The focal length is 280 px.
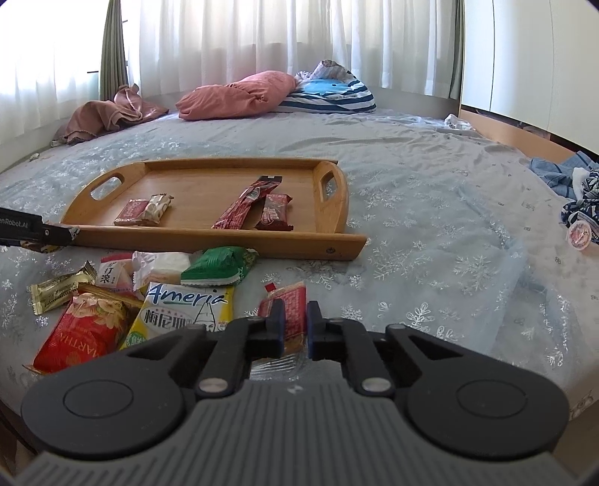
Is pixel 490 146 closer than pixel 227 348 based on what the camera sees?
No

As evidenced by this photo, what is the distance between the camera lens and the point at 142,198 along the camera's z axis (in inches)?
14.08

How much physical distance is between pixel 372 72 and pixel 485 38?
2.482ft

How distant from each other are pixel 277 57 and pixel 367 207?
62.53 inches

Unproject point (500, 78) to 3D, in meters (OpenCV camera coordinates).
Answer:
(0.945, -0.747, 0.873)

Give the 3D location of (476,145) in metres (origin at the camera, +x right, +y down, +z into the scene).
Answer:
(0.629, -0.329, 0.795)

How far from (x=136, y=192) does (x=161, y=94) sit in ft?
5.39

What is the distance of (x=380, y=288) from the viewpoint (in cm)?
21.6

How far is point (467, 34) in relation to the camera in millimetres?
1054

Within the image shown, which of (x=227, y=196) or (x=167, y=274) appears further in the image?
(x=227, y=196)

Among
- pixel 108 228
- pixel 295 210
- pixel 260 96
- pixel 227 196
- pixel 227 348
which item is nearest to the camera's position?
pixel 227 348

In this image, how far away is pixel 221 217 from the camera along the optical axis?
0.958 feet

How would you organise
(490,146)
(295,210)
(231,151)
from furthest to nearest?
(490,146)
(231,151)
(295,210)

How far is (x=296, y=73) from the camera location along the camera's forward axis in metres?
1.46

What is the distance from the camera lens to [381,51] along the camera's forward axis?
1387 millimetres

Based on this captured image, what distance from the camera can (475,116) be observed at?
1.19 meters

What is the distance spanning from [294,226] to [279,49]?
1.64 meters

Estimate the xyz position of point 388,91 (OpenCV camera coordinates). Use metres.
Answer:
(0.578, -0.931, 1.521)

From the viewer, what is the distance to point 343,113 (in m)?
1.27

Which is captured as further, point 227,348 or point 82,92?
point 82,92

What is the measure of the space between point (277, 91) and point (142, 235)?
113.5 centimetres

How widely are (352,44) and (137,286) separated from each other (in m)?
1.77

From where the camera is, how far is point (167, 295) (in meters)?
0.18
